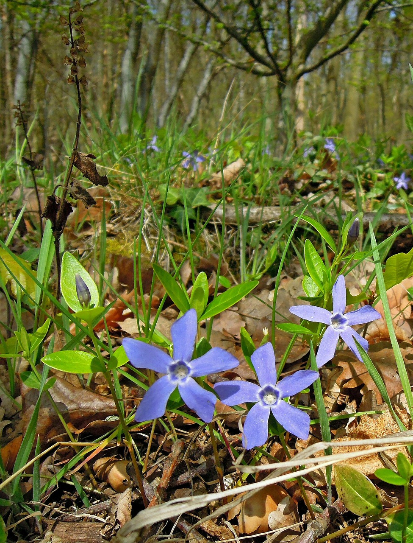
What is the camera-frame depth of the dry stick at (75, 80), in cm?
19.7
